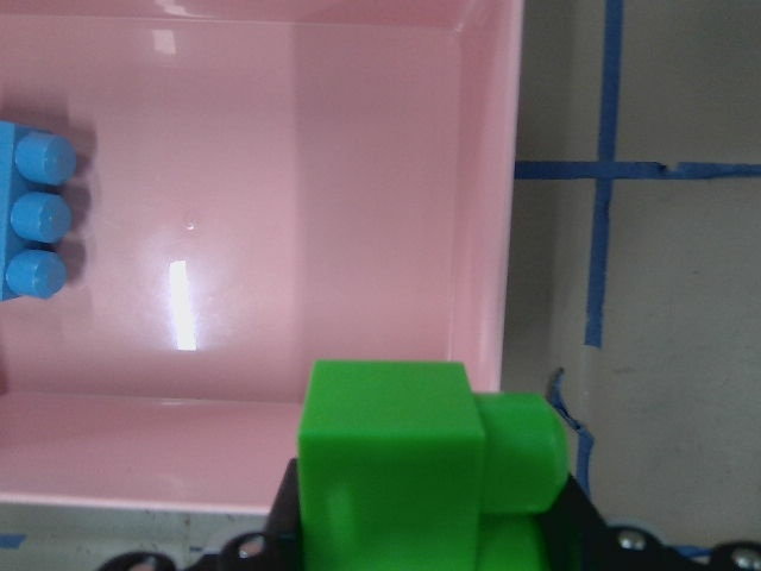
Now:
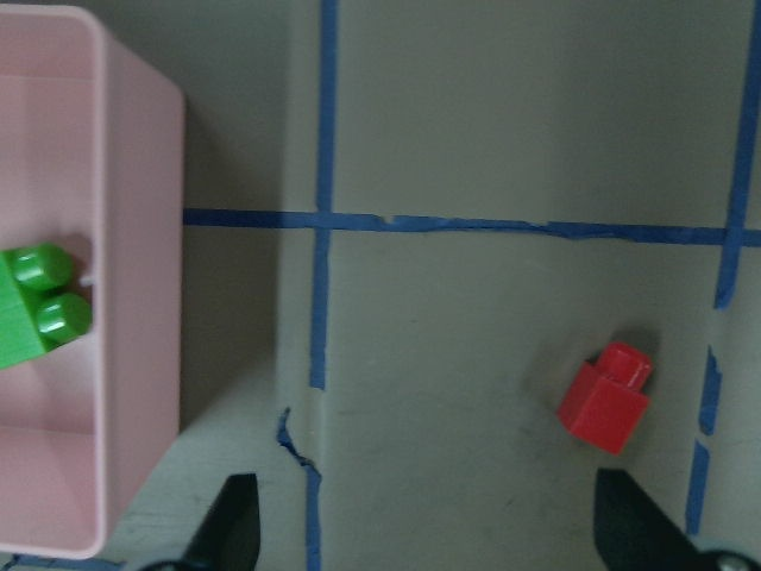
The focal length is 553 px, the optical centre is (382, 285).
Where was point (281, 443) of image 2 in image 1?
[553, 404]
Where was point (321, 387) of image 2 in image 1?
[597, 345]
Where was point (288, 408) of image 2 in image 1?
[561, 369]
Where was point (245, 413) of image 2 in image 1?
[516, 376]
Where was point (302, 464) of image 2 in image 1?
[574, 427]
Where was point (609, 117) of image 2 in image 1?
out of view
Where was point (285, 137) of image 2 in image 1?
[569, 85]
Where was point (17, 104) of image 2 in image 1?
[286, 57]
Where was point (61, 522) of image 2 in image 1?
hidden
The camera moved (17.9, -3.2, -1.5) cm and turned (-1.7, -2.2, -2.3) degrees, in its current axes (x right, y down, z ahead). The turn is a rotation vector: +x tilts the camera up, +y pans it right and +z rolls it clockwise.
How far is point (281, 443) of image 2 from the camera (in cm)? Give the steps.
In image 1: (553, 404)
Lens distortion: small
With the camera's turn undone = (553, 404) rotated by (1.7, 2.2, 2.3) degrees = (571, 396)
Parallax in x = 571 - 281 = 290 px
Pixels from centre = 571 - 382 = 189 px
Depth = (focal length * move right - pixels from centre * move ahead) / parallax = (553 * 17.9 - 189 * (-1.5)) / 290 = (9898.7 - (-283.5)) / 290 = 10182.2 / 290 = 35.1 cm
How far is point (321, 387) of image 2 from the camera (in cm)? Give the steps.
In image 1: (597, 345)
Lens distortion: small
With the camera's turn undone = (597, 345) rotated by (1.7, 2.2, 2.3) degrees = (619, 338)
Parallax in x = 619 - 321 = 298 px
Pixels from centre = 619 - 382 = 237 px
Depth = (focal length * move right - pixels from centre * move ahead) / parallax = (553 * 17.9 - 237 * (-1.5)) / 298 = (9898.7 - (-355.5)) / 298 = 10254.2 / 298 = 34.4 cm
